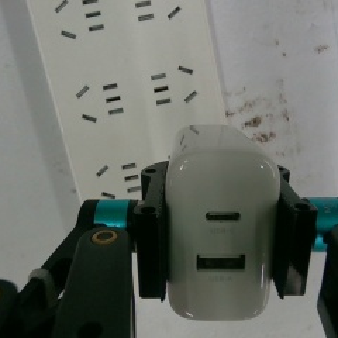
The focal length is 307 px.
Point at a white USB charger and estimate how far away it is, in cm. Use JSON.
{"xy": [221, 226], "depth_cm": 8.2}
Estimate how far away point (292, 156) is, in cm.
19.4
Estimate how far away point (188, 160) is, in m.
0.079
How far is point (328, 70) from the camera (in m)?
0.187
